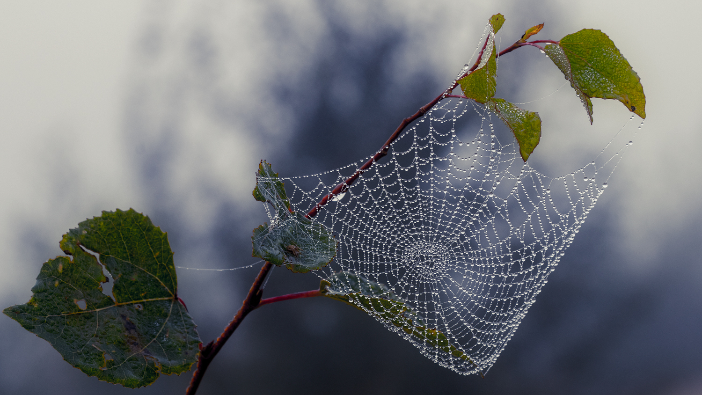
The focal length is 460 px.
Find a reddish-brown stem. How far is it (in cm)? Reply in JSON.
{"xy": [402, 127], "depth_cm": 12.8}
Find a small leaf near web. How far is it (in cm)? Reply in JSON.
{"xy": [387, 309], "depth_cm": 15.9}
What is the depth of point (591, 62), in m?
0.124
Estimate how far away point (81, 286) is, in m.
0.131
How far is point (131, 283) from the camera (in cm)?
13.2
